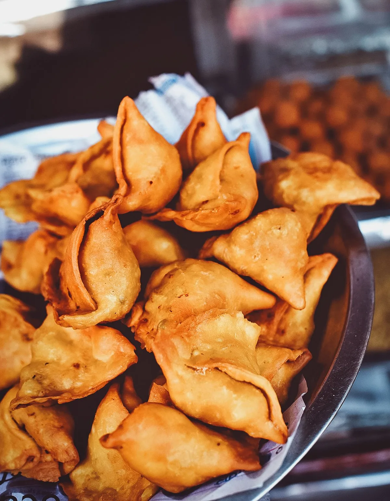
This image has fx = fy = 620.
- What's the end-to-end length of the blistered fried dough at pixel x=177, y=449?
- 90 mm
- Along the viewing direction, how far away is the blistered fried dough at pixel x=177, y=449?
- 351 mm
